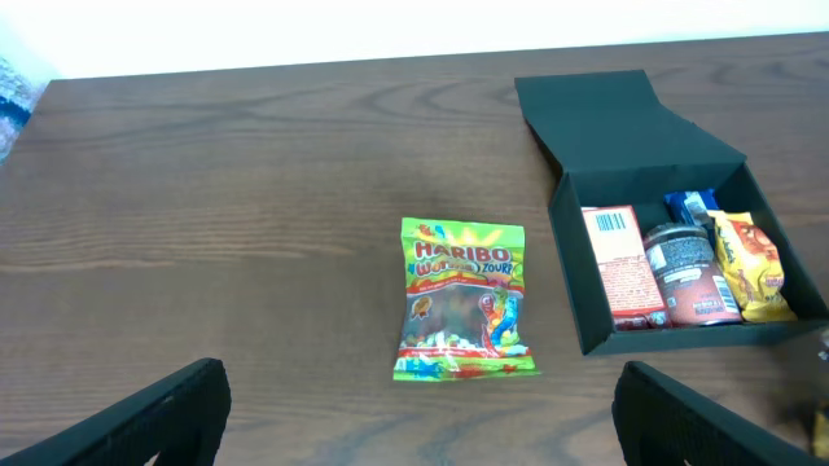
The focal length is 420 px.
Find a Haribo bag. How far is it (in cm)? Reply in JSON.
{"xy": [464, 256], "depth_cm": 46.3}
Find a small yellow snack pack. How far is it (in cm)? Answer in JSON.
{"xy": [746, 250], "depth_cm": 40.1}
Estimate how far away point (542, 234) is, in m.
0.51
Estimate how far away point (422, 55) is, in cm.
67.7
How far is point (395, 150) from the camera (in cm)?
58.1
